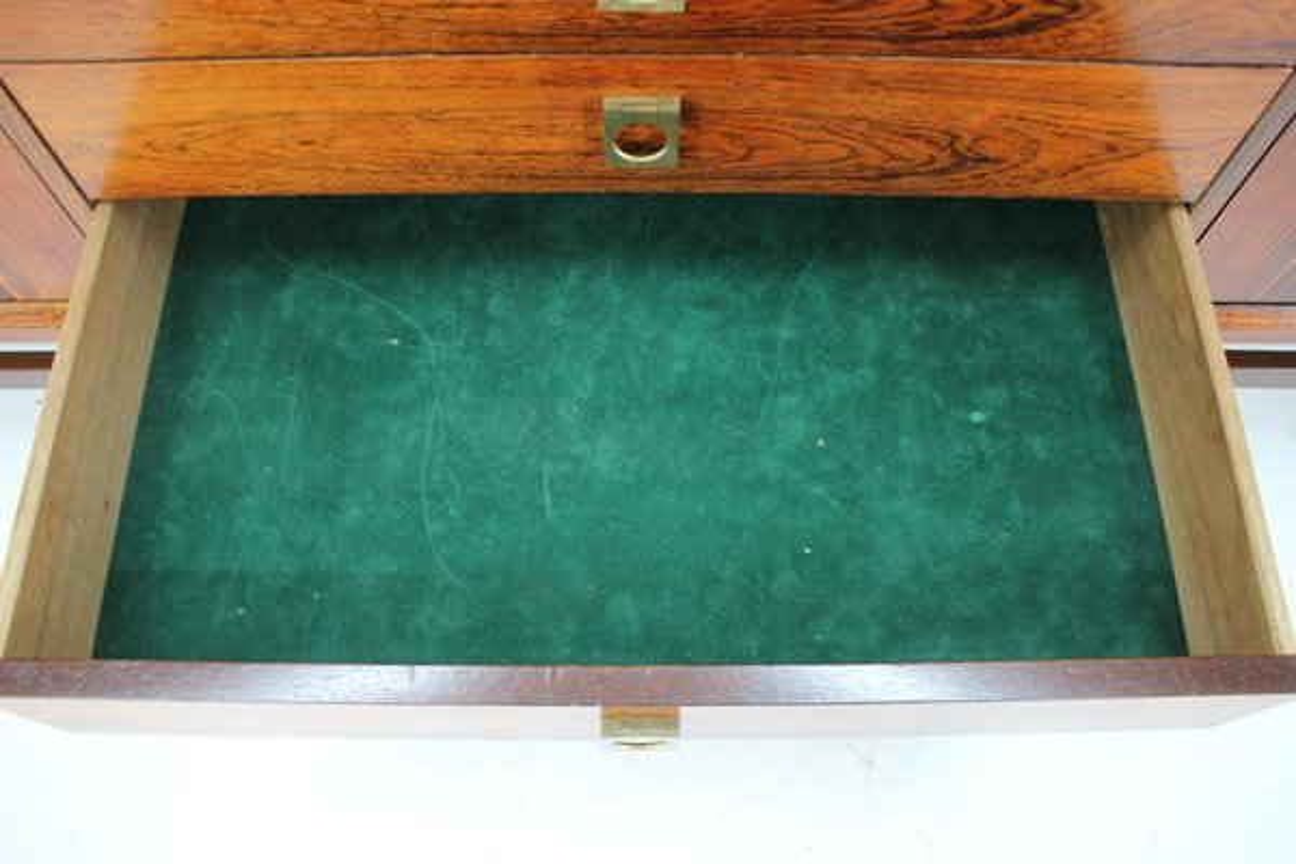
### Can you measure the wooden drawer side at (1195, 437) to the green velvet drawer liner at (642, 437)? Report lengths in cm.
28.3 centimetres.

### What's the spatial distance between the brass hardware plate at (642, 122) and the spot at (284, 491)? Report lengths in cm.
26.9 centimetres.

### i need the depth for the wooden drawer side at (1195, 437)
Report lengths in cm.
88.9 centimetres.

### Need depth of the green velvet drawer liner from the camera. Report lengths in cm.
92.8 centimetres.

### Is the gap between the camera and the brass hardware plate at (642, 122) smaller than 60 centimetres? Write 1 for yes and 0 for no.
0

